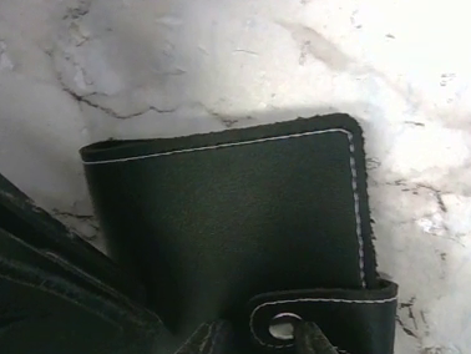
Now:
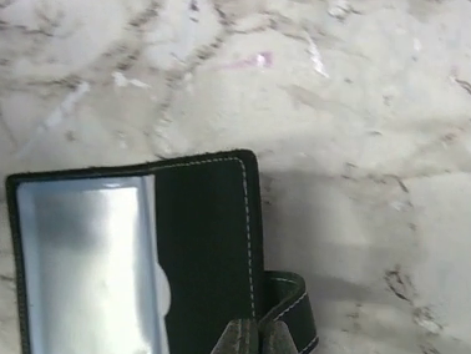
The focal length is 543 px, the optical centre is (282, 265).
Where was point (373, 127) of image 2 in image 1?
[415, 115]
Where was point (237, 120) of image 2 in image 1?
[202, 61]
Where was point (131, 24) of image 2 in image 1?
out of view
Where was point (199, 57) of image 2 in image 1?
out of view
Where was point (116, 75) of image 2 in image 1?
out of view
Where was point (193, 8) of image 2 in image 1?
out of view
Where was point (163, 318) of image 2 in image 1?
hidden
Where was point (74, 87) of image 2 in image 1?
out of view
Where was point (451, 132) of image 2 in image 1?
out of view
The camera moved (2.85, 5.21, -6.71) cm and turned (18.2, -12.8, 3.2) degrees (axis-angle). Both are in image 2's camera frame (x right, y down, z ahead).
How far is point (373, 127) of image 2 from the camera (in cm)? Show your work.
Same point in image 1: (415, 115)
Lens distortion: small
Without the rotation = (415, 115) rotated by (-18.2, 12.8, -3.2) degrees = (542, 276)
Disparity in x = 542 - 373 = 169 px
Pixels from centre = 542 - 282 = 260 px
Depth = (focal length × move right - pixels from centre × move ahead) / disparity = (543 × 2.85 - 260 × (-6.71)) / 169 = (1547.55 - (-1744.6)) / 169 = 3292.15 / 169 = 19.5 cm
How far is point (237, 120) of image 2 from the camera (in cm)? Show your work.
Same point in image 1: (202, 61)
Lens distortion: small
Without the rotation = (202, 61) rotated by (-18.2, 12.8, -3.2) degrees = (320, 245)
Disparity in y = 245 - 120 = 125 px
Pixels from centre = 245 - 265 = -20 px
Depth = (focal length × move down - pixels from centre × move ahead) / disparity = (543 × 5.21 - (-20) × (-6.71)) / 125 = (2829.03 - 134.2) / 125 = 2694.83 / 125 = 21.6 cm
